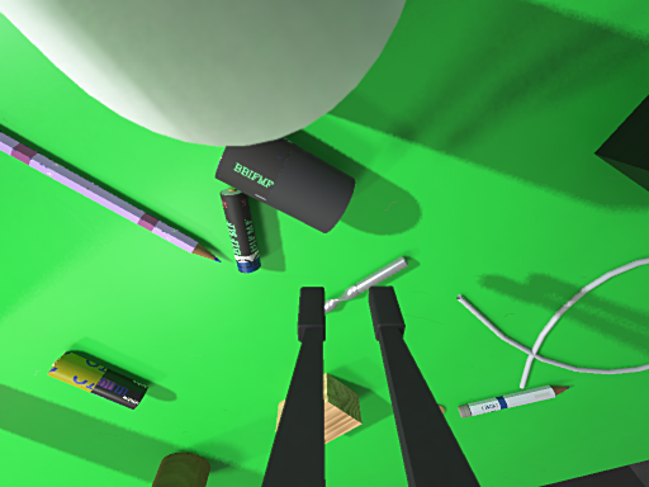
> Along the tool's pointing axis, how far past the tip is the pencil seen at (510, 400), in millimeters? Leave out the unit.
62
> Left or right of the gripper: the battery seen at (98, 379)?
left
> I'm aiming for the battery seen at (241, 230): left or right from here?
left
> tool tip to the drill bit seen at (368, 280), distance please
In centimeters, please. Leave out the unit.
8.2
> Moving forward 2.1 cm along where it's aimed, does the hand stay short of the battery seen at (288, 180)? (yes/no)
Yes
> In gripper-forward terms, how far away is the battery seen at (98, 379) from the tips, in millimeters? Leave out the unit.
53
